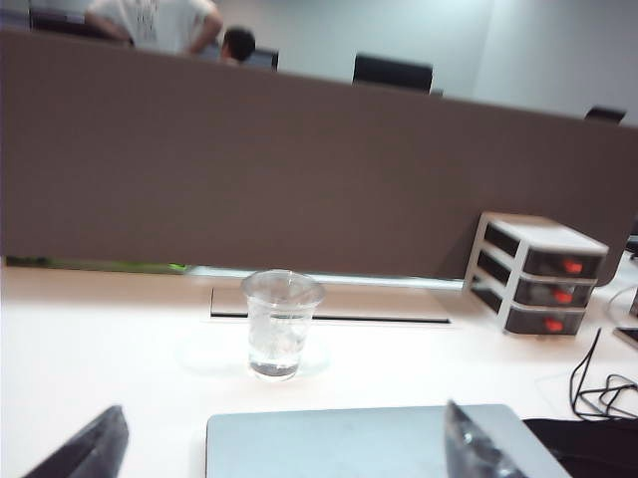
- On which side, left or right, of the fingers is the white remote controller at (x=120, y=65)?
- I can't spot any white remote controller.
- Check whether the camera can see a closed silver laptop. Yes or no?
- Yes.
